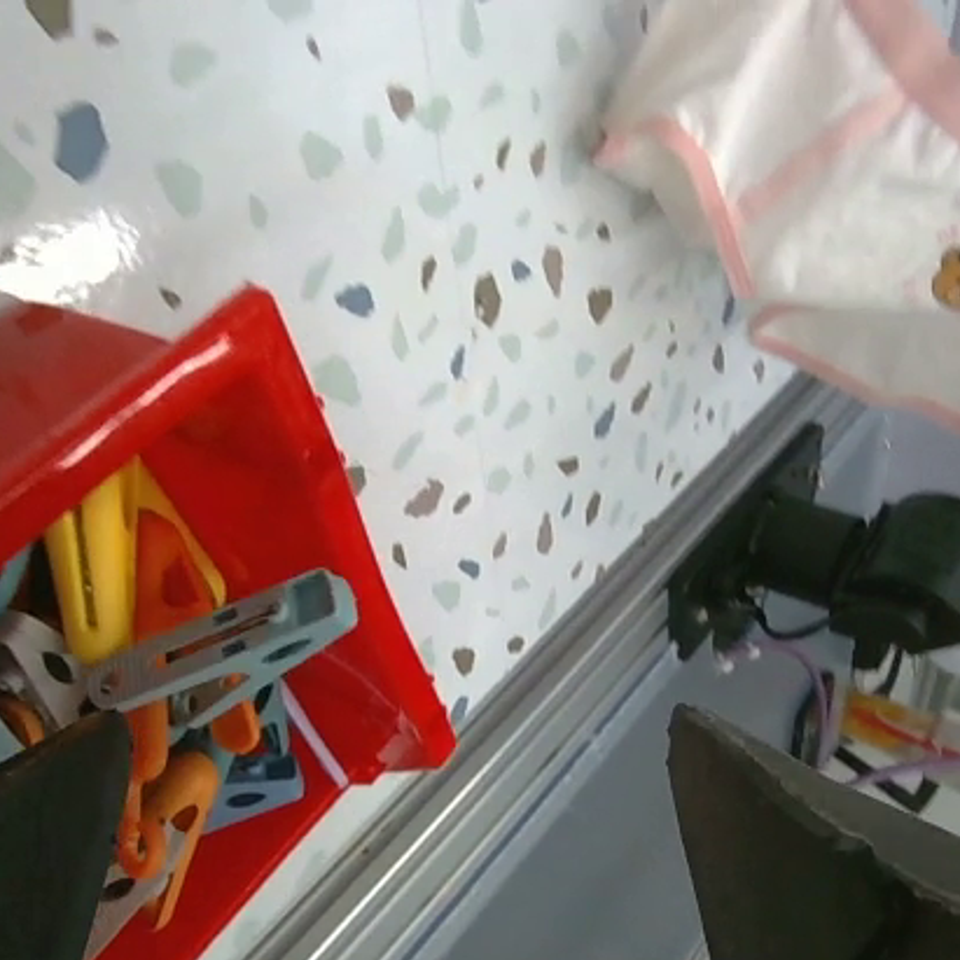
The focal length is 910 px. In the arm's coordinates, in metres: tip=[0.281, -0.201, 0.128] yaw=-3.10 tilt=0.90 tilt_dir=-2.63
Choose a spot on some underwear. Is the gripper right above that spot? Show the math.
Underwear: at (933, 262)
Spot straight below the gripper: (139, 572)
Error right in the picture ≈ 0.271 m
Error up in the picture ≈ 0.042 m
Picture right, in the arm's axes = (cos(yaw), sin(yaw)) = (cos(-3.10), sin(-3.10)) = (-0.999, -0.042)
Picture up, in the arm's axes = (-sin(yaw), cos(yaw)) = (0.042, -0.999)
Move = error right × picture right + error up × picture up = 0.271 × (-0.999, -0.042) + 0.042 × (0.042, -0.999) = (-0.269, -0.053) m
Goal = tip + move = (0.281, -0.201) + (-0.269, -0.053) = (0.012, -0.254) m
Length of the move = √((-0.269)² + (-0.053)²) = 0.274 m
Lined up (within 0.02 m)? 0.274 ≥ 0.02, so no
